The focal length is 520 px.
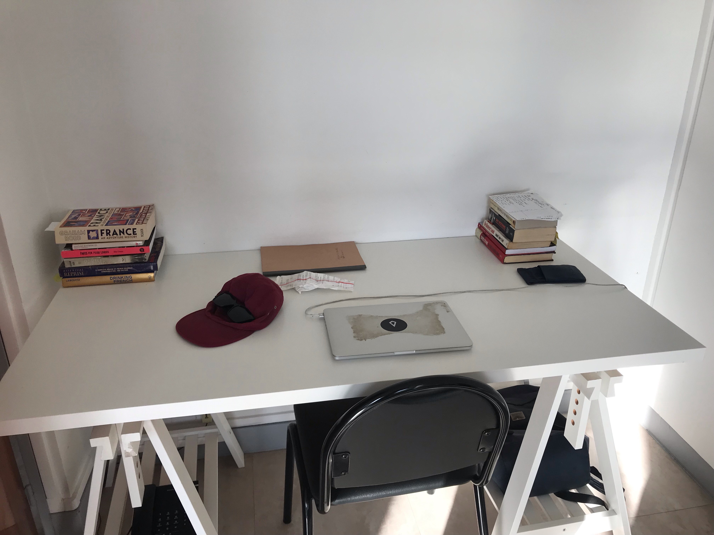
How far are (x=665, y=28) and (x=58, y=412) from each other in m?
1.96

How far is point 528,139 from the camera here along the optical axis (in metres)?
1.72

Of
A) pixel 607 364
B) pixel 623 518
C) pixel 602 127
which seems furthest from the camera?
pixel 602 127

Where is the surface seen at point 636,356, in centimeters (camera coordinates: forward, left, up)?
(118, -64, -20)

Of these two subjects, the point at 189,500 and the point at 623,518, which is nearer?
the point at 189,500

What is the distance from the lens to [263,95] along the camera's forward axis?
4.99 ft

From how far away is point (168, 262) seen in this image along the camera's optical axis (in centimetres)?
162

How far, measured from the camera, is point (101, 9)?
1362 mm

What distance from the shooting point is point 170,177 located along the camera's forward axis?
61.9 inches

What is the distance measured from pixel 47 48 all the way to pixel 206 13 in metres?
0.43

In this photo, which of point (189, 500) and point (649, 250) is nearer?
point (189, 500)

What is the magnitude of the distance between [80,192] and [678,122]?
195 centimetres

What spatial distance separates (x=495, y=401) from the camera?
1.04m

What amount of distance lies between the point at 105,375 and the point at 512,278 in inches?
43.2

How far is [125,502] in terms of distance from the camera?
1.67 meters

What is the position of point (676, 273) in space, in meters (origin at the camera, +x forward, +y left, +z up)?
(1.86, -1.15, -0.02)

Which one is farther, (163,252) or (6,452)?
(163,252)

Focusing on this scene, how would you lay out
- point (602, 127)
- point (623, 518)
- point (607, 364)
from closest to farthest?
point (607, 364) → point (623, 518) → point (602, 127)

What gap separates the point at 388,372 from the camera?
1.10m

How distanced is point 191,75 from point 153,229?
459mm

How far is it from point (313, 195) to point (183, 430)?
947 millimetres

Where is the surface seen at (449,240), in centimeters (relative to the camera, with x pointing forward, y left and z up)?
(179, -32, 9)

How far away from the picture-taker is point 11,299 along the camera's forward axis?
1.32 metres
